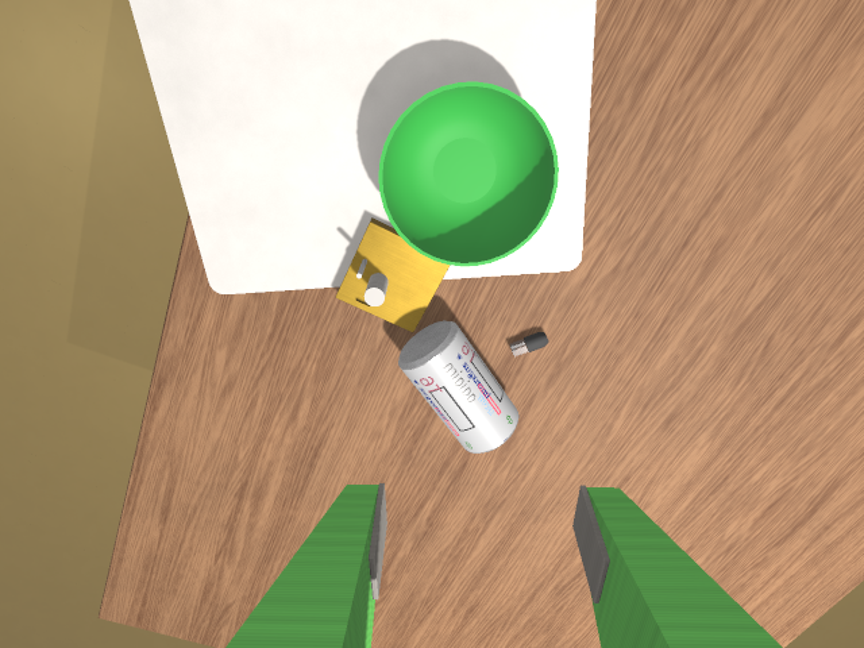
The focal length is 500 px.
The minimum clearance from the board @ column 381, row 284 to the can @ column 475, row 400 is 0.6 centimetres.
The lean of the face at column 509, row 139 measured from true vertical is 50 deg.
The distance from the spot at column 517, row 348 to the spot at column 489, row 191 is 15.5 centimetres.
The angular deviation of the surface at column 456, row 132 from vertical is 81 deg.
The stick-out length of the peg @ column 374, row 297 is 3.7 centimetres.
